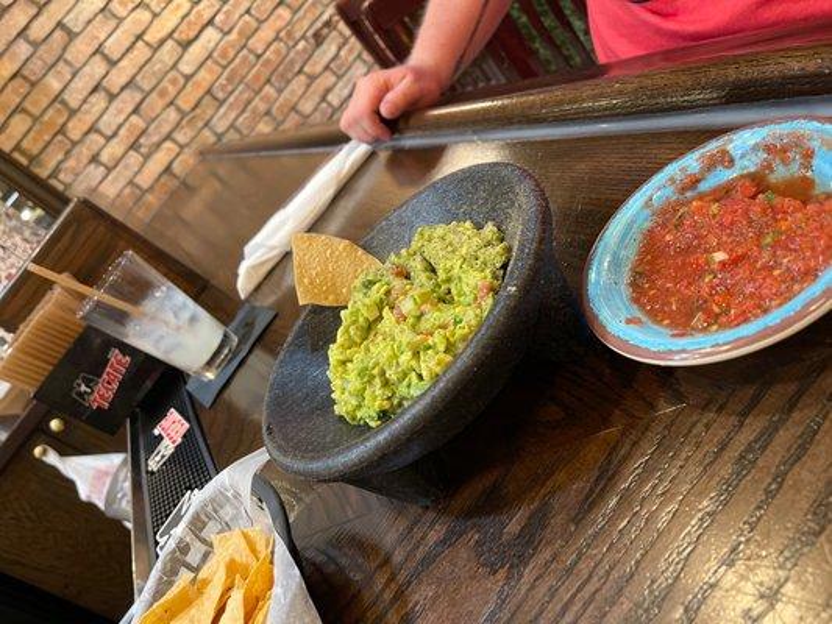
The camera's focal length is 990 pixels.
- From the camera, how far is the rolled napkin @ (297, 216)? No need to be exact. Don't use digits.
- Ninety centimetres.
- In the actual world, the drinking glass @ (160, 319) is how far from the spot at (723, 265)? No need to be exact. Don't use digits.
- Fifty-six centimetres.
- Please identify which of the spot at (723, 265) and the straw @ (85, 289) is nearest the camera.
- The spot at (723, 265).
- So how far away from us is the drinking glass @ (160, 319) in this picture? No need to be exact. Don't use digits.
- Ninety-one centimetres.
- Who's farther from the camera here, the spot at (503, 63) or the spot at (528, 153)?
- The spot at (503, 63).
- Please tell me the depth of the spot at (88, 443) as seen from the camera. No need to be exact. Don't use digits.
- One hundred nineteen centimetres.
- How far is it from the straw @ (85, 289) over to the rolled napkin @ (297, 216)? No need to be exact. Don't use digits.
- Twenty centimetres.
- Please compute the straight-line distance between the spot at (88, 443) and the spot at (528, 153). No need to be exact. Don't use digits.
- Seventy-four centimetres.
